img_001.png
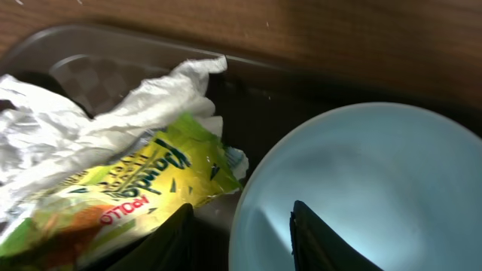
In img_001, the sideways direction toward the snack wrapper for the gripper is left.
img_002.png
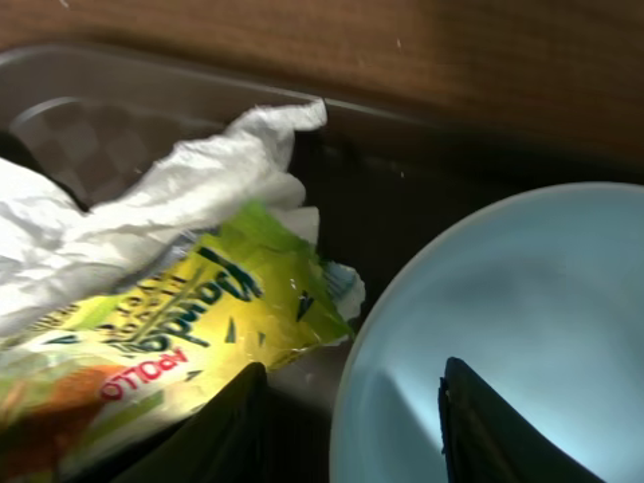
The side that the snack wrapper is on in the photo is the left.
